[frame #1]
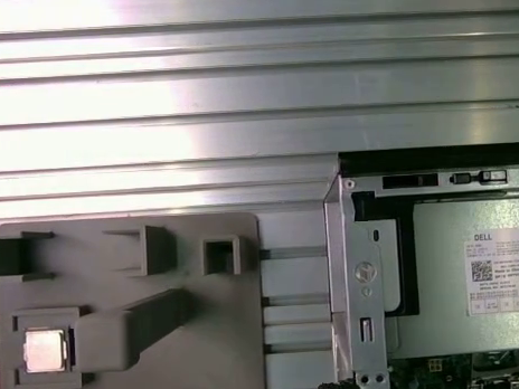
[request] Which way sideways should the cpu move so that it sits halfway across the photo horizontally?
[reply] right
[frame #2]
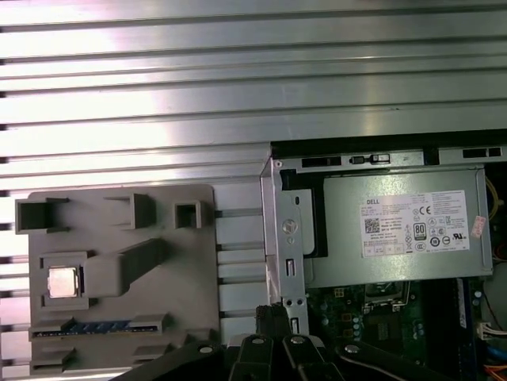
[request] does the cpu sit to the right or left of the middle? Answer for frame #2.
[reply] left
